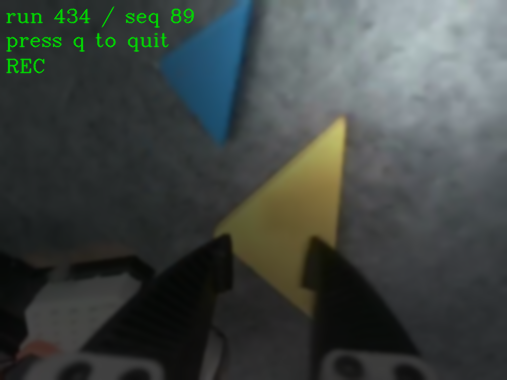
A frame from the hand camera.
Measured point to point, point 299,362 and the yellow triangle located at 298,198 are 0.11 m apart.
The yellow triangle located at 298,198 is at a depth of 0.14 m.
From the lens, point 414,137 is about 0.12 m away.
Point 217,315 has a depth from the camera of 0.18 m.
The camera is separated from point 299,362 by 0.20 m.
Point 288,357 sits 0.19 m from the camera.
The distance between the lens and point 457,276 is 0.15 m.
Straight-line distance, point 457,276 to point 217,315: 0.11 m.
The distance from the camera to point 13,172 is 0.15 m.
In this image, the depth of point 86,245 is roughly 0.17 m.
